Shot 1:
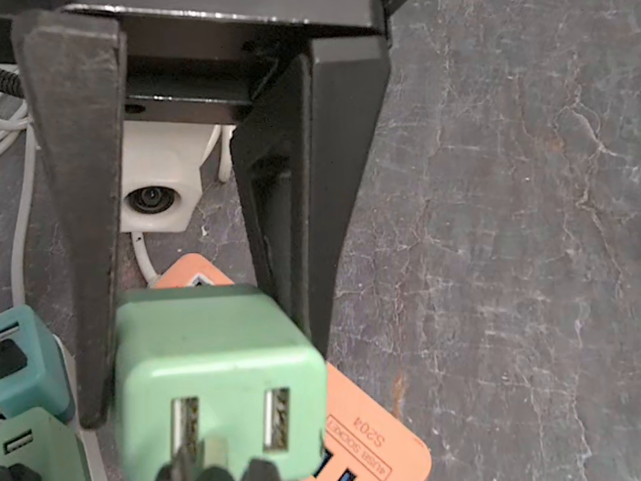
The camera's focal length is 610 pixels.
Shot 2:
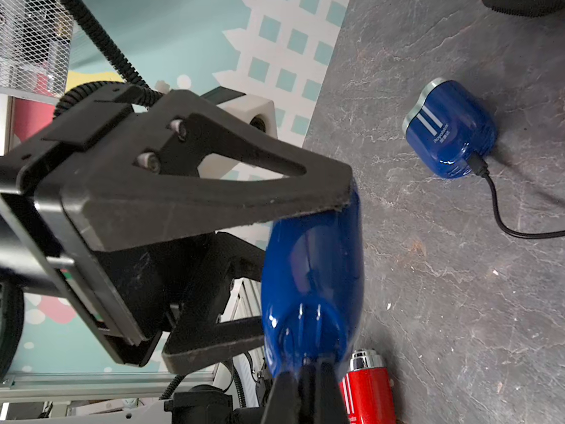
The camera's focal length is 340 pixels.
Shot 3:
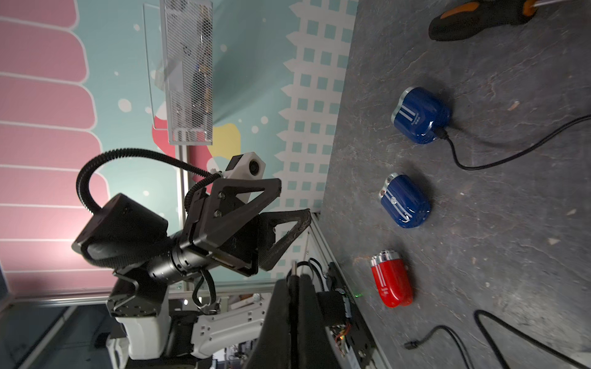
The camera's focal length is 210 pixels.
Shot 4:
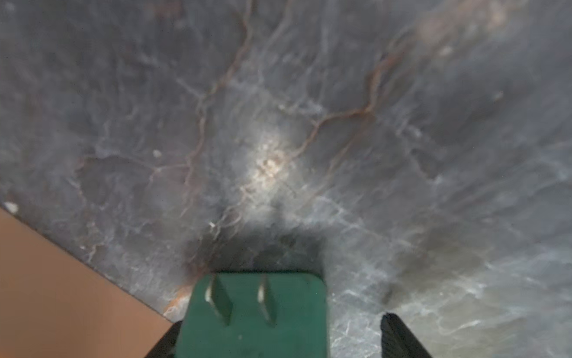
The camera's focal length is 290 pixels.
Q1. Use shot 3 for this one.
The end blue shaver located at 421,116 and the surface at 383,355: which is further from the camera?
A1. The surface at 383,355

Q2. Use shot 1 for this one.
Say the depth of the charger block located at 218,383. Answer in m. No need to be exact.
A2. Around 0.12 m

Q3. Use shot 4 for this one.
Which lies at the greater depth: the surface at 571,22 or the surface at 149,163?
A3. The surface at 149,163

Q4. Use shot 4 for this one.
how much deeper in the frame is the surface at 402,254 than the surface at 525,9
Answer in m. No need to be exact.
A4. Around 0.04 m

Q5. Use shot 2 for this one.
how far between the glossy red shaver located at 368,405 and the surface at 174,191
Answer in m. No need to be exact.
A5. Around 0.25 m

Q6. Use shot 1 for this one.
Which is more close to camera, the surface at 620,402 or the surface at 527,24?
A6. The surface at 620,402

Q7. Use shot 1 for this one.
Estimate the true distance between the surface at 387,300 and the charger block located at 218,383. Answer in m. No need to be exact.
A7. Around 0.25 m

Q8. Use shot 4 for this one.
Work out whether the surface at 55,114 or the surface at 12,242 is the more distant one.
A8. The surface at 12,242

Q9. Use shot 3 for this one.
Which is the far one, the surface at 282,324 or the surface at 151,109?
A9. The surface at 151,109

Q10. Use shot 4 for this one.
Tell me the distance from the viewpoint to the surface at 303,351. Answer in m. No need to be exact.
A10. Around 0.07 m

